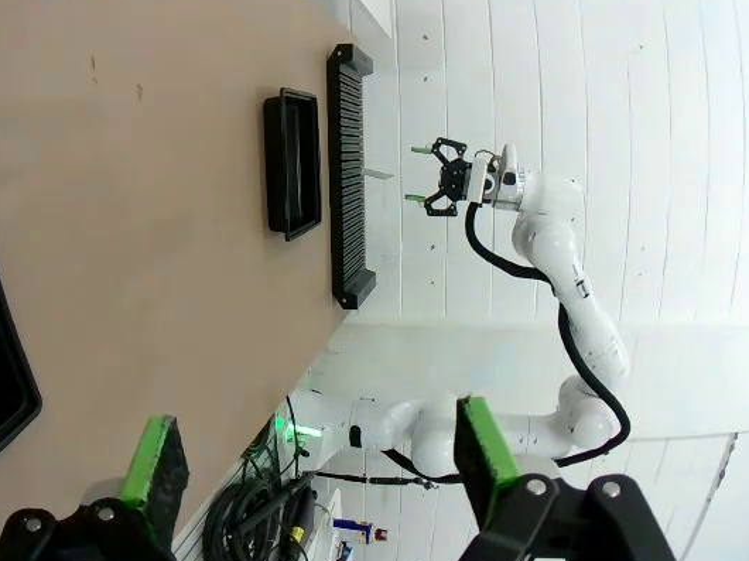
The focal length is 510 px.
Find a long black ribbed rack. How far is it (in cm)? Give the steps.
Position in the image: (349, 62)
Edge pixels: (349, 44), (352, 308)
Size in pixels = sqrt((352 - 349)**2 + (308 - 44)**2) = 264 px
Real size ~ 47.1 cm
Depth = focal length * real size / size in pixels = 510 * 47.1 / 264 = 91.0 cm
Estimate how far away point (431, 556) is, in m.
2.400
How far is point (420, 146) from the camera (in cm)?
203.8
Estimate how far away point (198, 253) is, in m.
0.471
